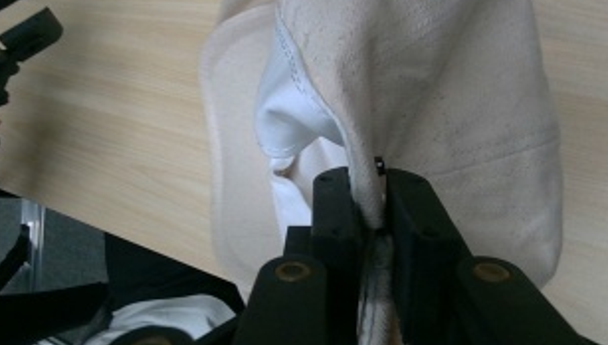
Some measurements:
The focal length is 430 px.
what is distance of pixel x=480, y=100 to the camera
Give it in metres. Pixel x=480, y=100 sits about 0.157 m away.
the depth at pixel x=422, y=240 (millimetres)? 74 mm.
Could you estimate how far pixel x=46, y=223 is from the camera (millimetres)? The depth is 1460 mm.
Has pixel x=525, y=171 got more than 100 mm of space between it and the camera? Yes.
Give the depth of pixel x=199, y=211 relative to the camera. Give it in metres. I'd say 0.353 m.
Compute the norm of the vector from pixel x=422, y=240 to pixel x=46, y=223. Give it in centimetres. Approximately 164.1 cm.
